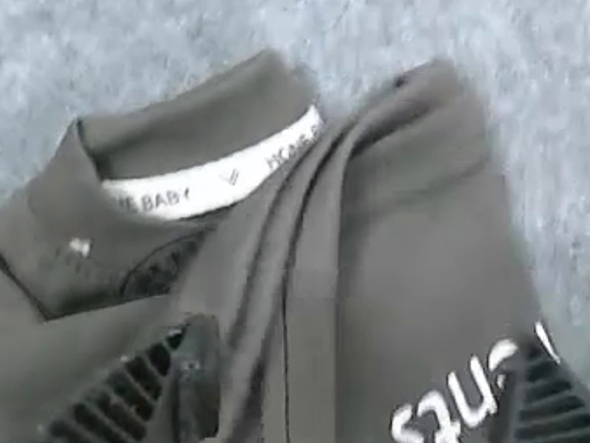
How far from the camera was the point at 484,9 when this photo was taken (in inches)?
8.46

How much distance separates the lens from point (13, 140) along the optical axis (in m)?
0.197

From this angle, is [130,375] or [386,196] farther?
[386,196]

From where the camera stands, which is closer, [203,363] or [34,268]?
[203,363]

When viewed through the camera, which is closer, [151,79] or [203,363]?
[203,363]

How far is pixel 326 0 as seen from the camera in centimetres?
20.8

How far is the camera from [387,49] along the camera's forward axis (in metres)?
0.211

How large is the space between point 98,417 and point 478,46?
15.3 cm

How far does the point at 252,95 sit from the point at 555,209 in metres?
0.094

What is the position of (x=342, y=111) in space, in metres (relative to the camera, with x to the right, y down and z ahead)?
(0.013, -0.029, 0.210)

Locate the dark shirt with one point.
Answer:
(279,249)

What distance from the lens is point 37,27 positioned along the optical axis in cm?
19.7

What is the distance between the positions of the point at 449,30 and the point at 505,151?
0.119 feet

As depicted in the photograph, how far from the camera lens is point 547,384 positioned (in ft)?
0.365

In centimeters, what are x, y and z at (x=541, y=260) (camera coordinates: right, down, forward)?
(6.8, 1.1, 21.9)

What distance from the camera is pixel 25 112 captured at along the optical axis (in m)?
0.197

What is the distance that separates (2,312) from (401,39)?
0.122 metres

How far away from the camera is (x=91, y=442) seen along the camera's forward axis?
99 mm
